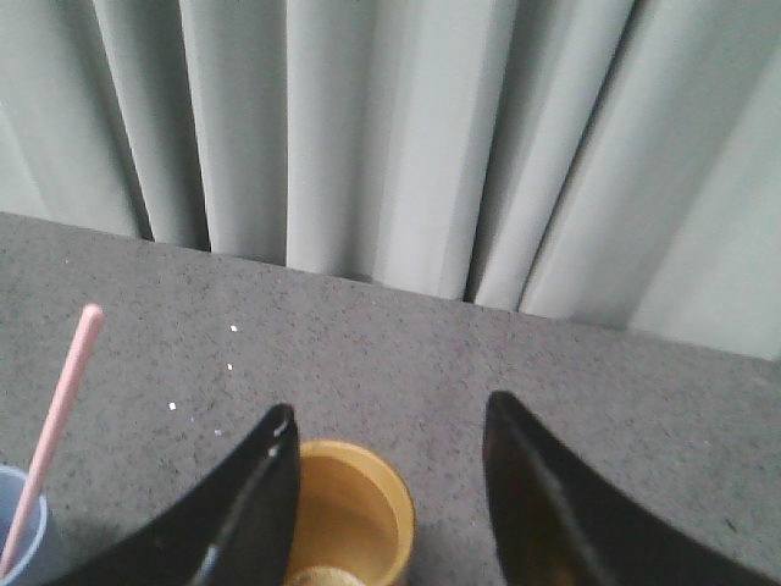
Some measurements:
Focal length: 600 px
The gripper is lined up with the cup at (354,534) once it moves 0.8 inches to the left and 6.5 inches down.
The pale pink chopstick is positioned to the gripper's left.
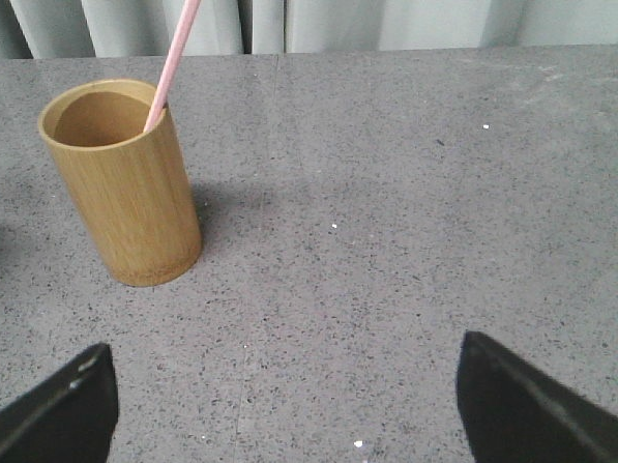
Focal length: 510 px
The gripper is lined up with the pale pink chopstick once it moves 2.6 inches to the left and 2.7 inches up.
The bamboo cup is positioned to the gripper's left.
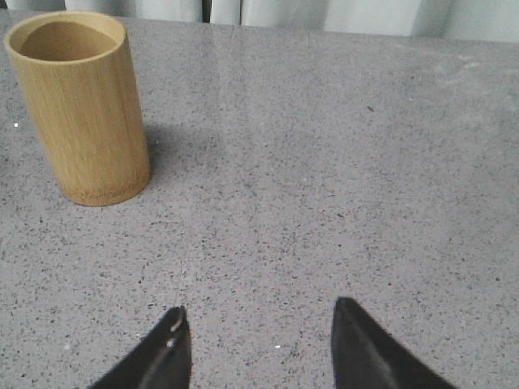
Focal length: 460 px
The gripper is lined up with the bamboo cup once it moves 4.7 inches to the left and 1.1 inches up.
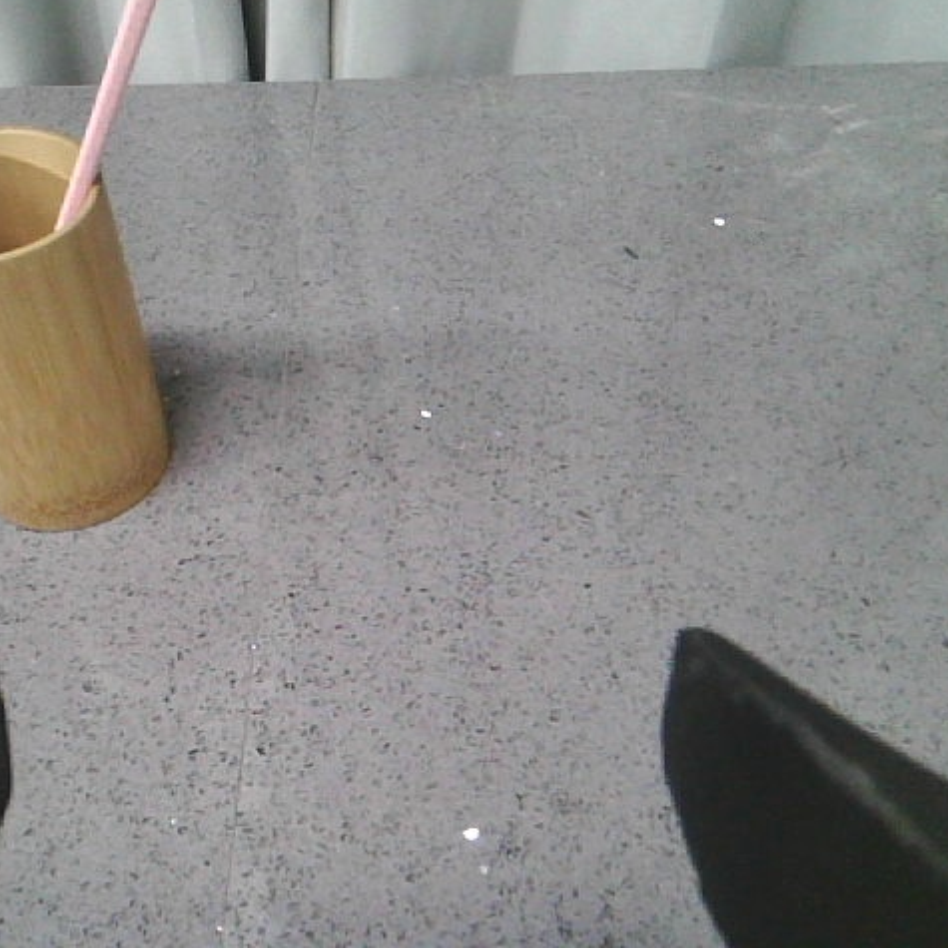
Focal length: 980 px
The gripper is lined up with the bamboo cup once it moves 4.0 inches to the left and 0.0 inches up.
